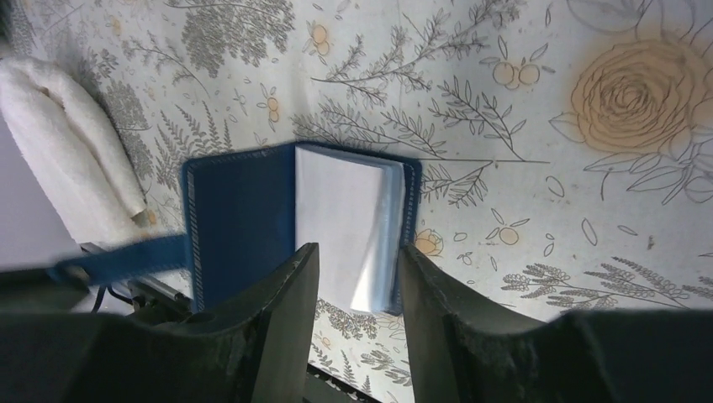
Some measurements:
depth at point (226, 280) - 7.8 in
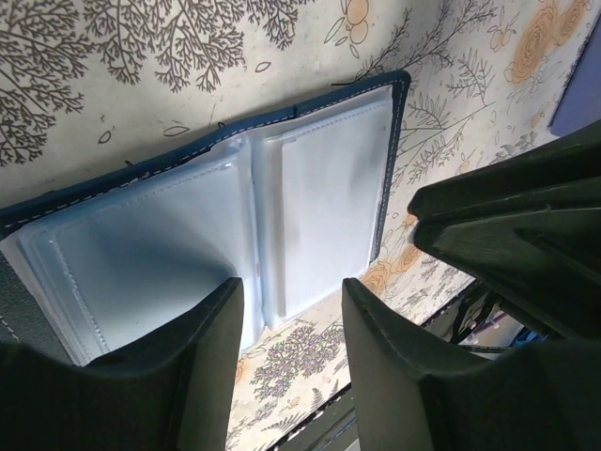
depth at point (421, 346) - 3.2 in
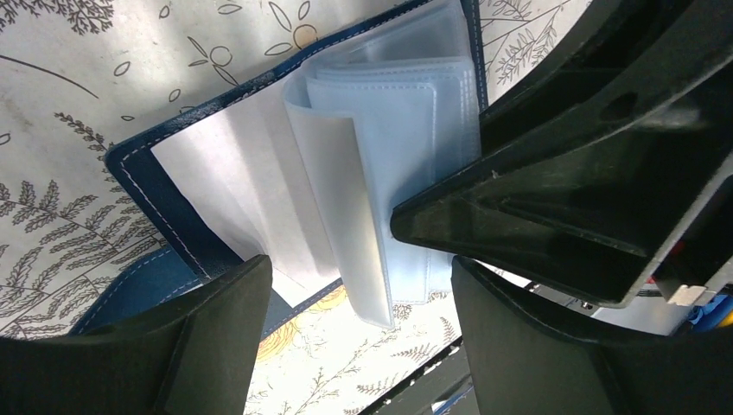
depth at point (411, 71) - 4.1 in
